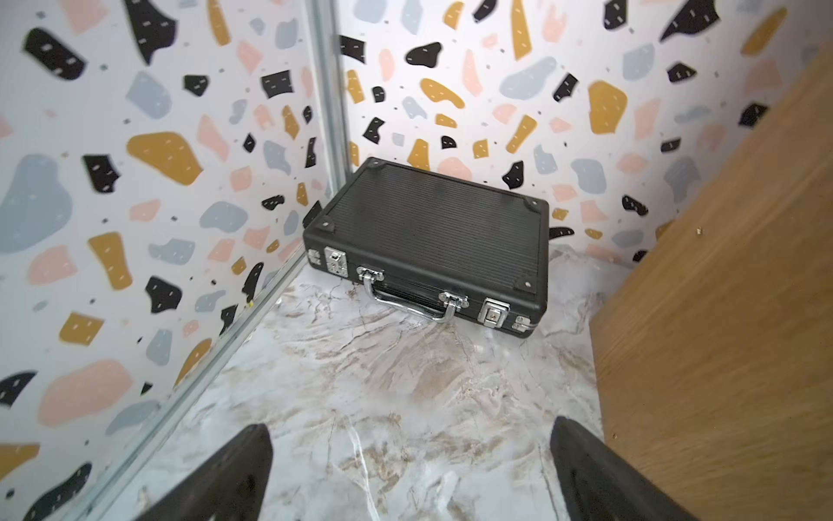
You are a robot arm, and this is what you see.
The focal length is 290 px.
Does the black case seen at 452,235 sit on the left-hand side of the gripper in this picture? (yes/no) No.
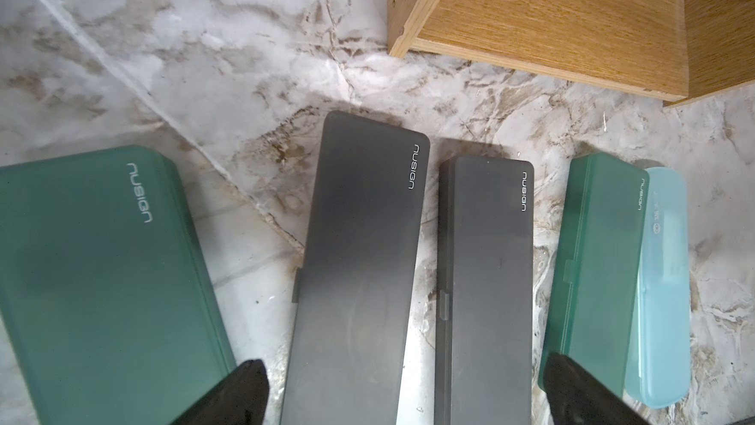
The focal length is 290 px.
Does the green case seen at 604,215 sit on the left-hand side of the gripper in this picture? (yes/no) No.
